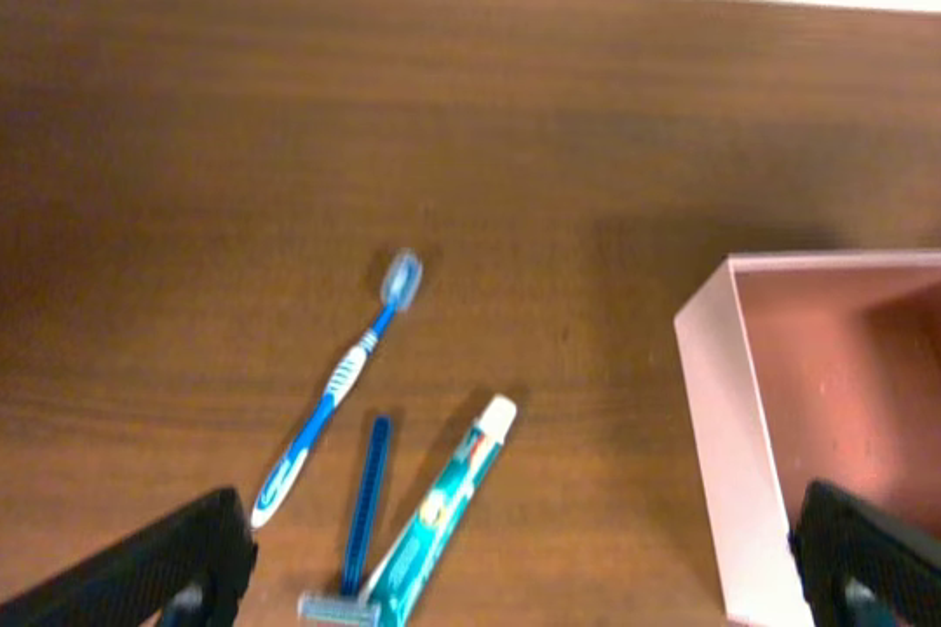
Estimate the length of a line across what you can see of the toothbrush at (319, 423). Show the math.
True size ~ 18.8 cm
Edges: (259, 527), (415, 258)
Size in pixels = sqrt((415 - 259)**2 + (527 - 258)**2) = 311 px
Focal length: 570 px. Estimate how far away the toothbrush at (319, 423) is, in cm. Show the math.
Depth = focal length * true size / size in pixels = 570 * 18.8 / 311 = 34.5 cm
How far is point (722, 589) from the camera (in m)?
0.333
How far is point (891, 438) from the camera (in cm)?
37.7
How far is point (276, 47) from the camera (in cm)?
47.0
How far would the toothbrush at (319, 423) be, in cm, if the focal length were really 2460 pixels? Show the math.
Depth = focal length * true size / size in pixels = 2460 * 18.8 / 311 = 148.7 cm
